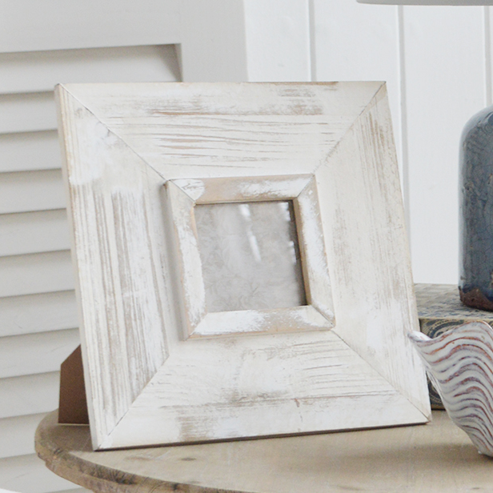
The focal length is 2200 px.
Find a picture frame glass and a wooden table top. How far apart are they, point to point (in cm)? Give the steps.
Picture frame glass: at (250, 255), depth ≈ 161.2 cm
Wooden table top: at (478, 483), depth ≈ 147.0 cm
Difference in the image plane ≈ 22.2 cm
Depth difference = 161.2 - 147.0 = 14.2 cm
Straight-line distance = sqrt(difference in the image plane^2 + depth difference^2) = sqrt(22.2^2 + 14.2^2) = 26.4 cm
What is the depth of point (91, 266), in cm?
155.7
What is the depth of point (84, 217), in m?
1.564
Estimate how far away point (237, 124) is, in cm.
163.7
